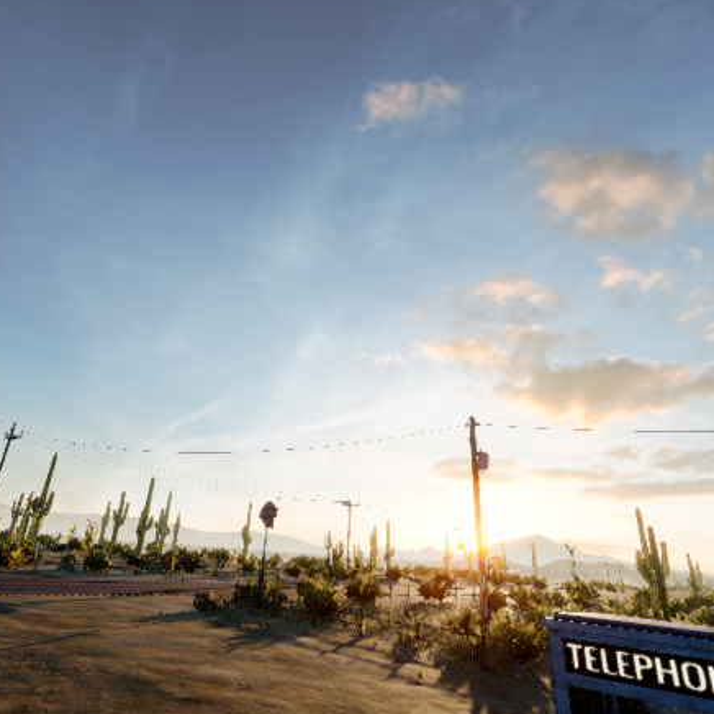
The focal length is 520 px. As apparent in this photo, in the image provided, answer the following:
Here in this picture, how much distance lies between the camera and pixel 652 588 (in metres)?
48.0

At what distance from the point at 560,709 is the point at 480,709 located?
12014 millimetres

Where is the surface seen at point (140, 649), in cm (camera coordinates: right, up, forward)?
(-592, -771, 1436)

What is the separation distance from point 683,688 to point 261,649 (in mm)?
15995

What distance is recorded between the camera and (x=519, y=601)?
45.3 metres

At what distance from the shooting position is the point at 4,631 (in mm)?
14407

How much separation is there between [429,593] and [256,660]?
2865cm

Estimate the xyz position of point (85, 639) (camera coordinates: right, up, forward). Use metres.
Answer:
(-7.59, -7.71, 14.62)

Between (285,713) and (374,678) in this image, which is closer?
(285,713)

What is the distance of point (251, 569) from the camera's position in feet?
170

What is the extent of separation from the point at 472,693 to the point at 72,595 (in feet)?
55.4

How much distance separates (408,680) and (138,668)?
23.5 feet

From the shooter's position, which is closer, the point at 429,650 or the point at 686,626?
the point at 686,626

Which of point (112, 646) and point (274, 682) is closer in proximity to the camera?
point (274, 682)

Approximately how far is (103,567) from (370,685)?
96.3ft

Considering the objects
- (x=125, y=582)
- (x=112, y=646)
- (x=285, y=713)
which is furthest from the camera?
(x=125, y=582)

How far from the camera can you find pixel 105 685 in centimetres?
1105

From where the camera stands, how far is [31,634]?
14.5 meters

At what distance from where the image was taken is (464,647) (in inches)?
752

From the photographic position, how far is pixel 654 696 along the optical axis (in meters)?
2.96

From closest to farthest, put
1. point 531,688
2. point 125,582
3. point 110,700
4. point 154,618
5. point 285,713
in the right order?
point 110,700 → point 285,713 → point 531,688 → point 154,618 → point 125,582

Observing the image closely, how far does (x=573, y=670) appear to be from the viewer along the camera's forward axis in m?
3.17

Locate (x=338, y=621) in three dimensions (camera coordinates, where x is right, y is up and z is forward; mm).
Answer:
(-1111, -11222, 24145)
